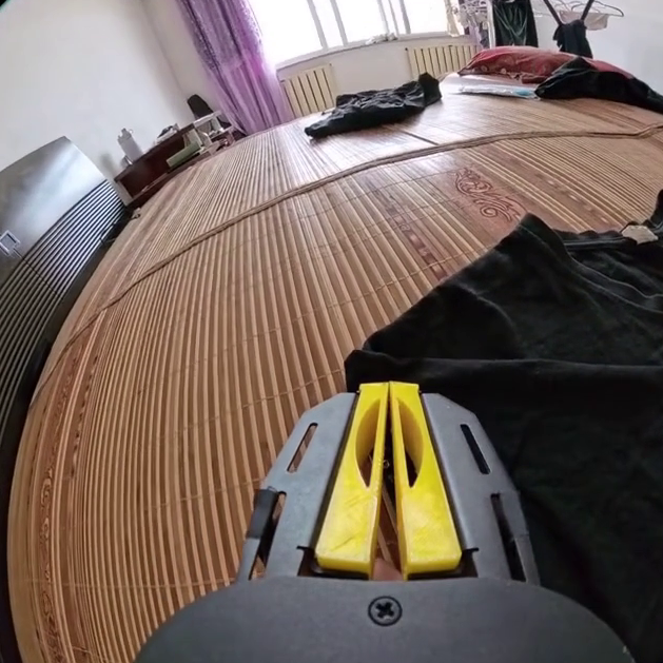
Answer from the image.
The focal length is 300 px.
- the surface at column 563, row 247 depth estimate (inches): 9.9
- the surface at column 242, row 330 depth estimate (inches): 14.0
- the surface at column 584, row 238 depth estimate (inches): 10.5
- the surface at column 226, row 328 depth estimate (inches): 14.6
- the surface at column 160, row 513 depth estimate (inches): 9.5
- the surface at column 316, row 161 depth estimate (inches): 27.5
